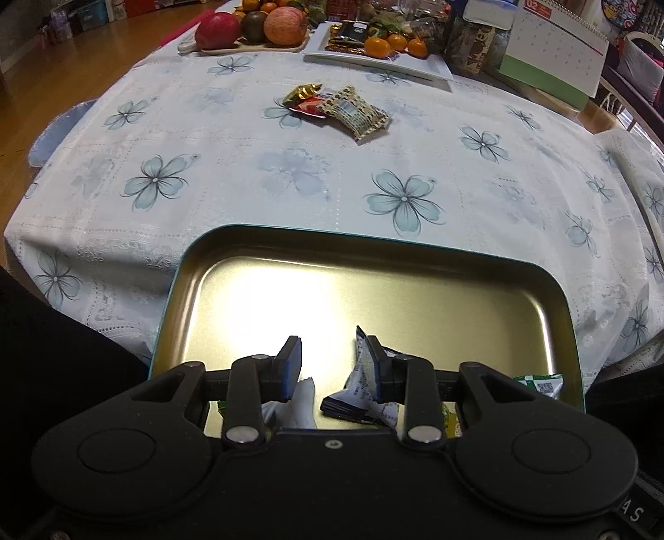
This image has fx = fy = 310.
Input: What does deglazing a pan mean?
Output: Loosening browned bits with liquid.
Input: At what distance from the camera does the spot at (545, 68) appear?
Output: 411 millimetres
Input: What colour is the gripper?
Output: The gripper is black.
Input: For my depth test, please say which of the white floral tablecloth at (290, 174) and the gold tin tray at (316, 290) is the farther object.
Output: the white floral tablecloth
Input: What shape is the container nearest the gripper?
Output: It is a rectangle with rounded corners.
Input: Next: the spot at (418, 206) or the spot at (427, 79), which is closer to the camera?
Output: the spot at (418, 206)
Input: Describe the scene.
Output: A black gripper is held over a shiny tray with a few wrapped packets in it, in front of a table with a flower-patterned cloth. More wrapped packets lie on the cloth, with fruit, a plate of items and a desk calendar toward the back.
